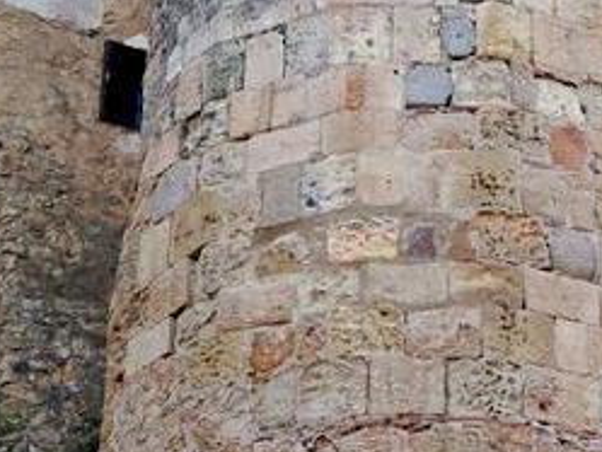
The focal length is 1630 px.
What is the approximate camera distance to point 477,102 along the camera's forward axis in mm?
6707

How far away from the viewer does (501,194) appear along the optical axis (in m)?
6.48

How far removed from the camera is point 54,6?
13.2 m

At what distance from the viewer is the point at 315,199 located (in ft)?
21.6

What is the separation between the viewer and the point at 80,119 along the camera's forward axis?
12.7 meters

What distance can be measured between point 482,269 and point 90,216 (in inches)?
253

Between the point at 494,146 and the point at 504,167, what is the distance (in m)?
0.11

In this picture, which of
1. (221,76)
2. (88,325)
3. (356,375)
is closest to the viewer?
(356,375)

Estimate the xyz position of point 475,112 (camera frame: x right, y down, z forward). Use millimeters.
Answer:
(713, -467, 6682)

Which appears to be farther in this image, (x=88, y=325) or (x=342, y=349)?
(x=88, y=325)

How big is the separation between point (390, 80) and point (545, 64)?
67cm

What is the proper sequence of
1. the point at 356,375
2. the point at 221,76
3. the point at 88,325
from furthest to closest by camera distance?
the point at 88,325, the point at 221,76, the point at 356,375

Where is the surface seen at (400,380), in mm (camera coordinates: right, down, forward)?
(369, 578, 6080)

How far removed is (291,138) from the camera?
22.3 feet

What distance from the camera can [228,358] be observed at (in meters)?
6.45

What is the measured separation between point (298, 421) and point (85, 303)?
5904mm

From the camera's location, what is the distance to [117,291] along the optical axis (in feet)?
24.5

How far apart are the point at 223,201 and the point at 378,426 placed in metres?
1.34

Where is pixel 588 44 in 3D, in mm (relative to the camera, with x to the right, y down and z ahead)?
(1244, -787, 7031)

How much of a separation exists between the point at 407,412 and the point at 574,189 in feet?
4.12

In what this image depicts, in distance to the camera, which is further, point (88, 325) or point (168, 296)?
point (88, 325)

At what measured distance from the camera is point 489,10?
274 inches

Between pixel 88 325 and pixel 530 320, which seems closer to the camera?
pixel 530 320
